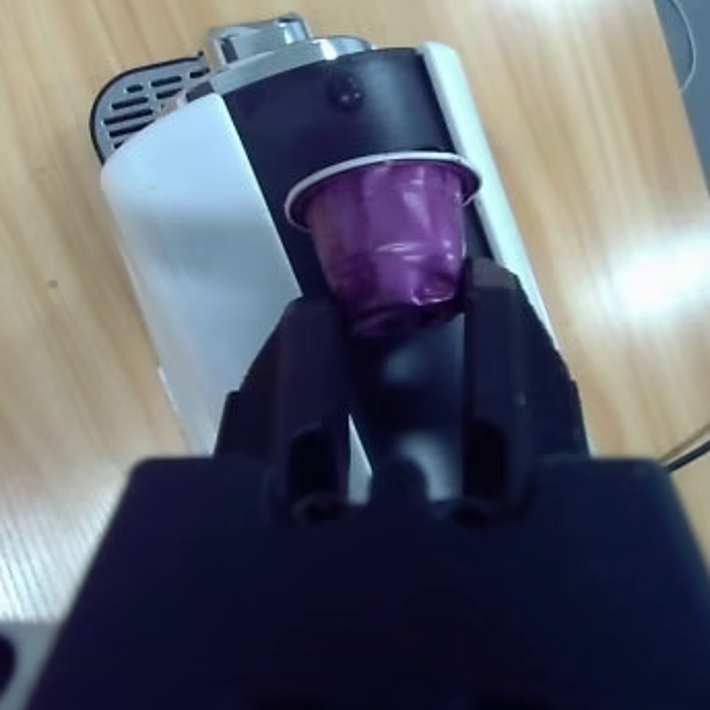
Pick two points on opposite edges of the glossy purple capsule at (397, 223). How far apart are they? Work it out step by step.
Actual size ≈ 3.2 cm
Edge pixels: (375, 159), (429, 315)
Size in the image = √((429 - 375)² + (315 - 159)²) = 165 px
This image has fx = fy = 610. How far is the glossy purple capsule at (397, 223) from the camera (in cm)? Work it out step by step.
Depth = focal length · actual size / size in the image = 610 · 3.2 / 165 = 11.8 cm
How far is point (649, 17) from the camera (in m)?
0.455
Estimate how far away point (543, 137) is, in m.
0.418
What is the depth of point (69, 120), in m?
0.304
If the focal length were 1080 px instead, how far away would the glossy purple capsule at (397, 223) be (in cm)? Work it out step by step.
Depth = focal length · actual size / size in the image = 1080 · 3.2 / 165 = 20.9 cm
